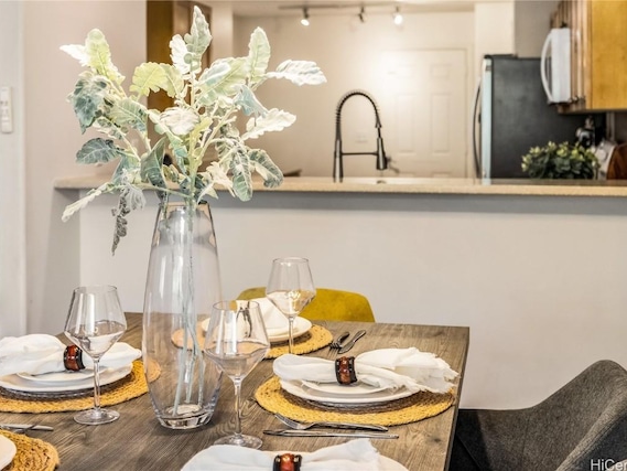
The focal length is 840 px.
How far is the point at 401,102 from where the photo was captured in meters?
7.25

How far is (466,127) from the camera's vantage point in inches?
280

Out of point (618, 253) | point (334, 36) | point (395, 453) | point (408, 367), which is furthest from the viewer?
point (334, 36)

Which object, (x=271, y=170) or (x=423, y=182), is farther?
(x=423, y=182)

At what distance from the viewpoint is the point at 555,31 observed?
4707 mm

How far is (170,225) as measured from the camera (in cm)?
134

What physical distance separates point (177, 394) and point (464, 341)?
0.81 meters

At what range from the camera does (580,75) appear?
13.3 ft

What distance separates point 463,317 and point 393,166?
4193mm

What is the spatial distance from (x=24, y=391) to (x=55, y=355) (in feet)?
0.36

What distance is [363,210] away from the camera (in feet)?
10.6

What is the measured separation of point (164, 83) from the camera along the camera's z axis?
130cm

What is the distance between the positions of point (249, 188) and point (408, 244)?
198 cm

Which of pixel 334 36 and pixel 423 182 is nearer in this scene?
pixel 423 182

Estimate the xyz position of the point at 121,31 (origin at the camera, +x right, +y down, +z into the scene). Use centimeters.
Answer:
(-88, -94, 390)

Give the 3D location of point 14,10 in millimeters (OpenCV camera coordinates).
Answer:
(-1092, -822, 3106)

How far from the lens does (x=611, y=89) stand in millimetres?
3595

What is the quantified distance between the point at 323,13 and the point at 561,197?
458 cm

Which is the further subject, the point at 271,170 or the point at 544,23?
the point at 544,23

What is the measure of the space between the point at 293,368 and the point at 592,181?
7.03ft

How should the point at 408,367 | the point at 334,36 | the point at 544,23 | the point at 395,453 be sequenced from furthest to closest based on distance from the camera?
the point at 334,36
the point at 544,23
the point at 408,367
the point at 395,453

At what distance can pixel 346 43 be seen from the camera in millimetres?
7309

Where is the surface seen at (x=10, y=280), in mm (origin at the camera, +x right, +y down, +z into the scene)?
(-1137, 170, 3189)
